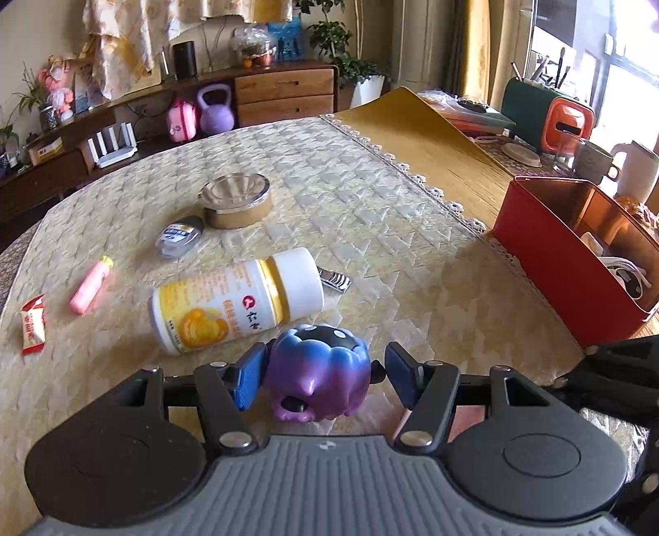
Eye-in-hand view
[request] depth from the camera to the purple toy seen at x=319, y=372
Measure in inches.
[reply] 4.7
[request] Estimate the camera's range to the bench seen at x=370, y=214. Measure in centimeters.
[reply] 29.8
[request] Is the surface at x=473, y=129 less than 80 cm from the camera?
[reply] yes
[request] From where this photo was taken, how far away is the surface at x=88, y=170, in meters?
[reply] 1.159
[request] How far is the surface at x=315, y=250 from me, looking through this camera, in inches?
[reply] 10.2
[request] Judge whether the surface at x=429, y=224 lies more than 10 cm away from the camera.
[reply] yes
